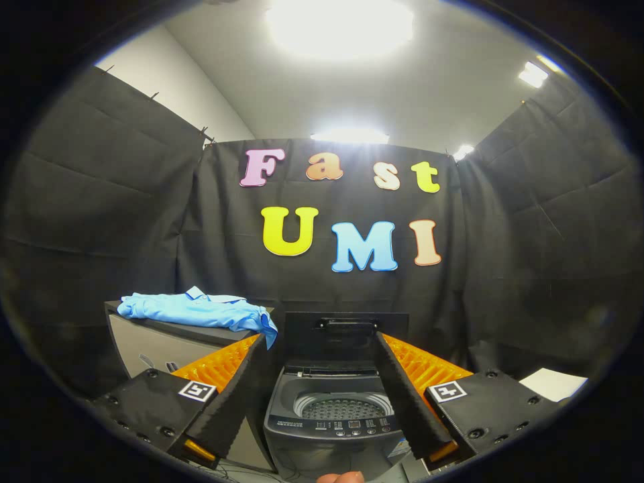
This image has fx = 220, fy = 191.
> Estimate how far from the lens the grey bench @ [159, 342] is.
1.0 feet
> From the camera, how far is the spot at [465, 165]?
4.1 feet
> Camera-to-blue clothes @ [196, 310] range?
1.3 feet
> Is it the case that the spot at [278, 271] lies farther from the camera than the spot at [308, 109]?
No
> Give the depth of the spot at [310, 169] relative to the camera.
4.4 feet
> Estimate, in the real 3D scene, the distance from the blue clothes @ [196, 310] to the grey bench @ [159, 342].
0.4 feet
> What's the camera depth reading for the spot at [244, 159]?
4.4 feet
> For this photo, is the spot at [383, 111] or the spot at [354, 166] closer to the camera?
The spot at [354, 166]
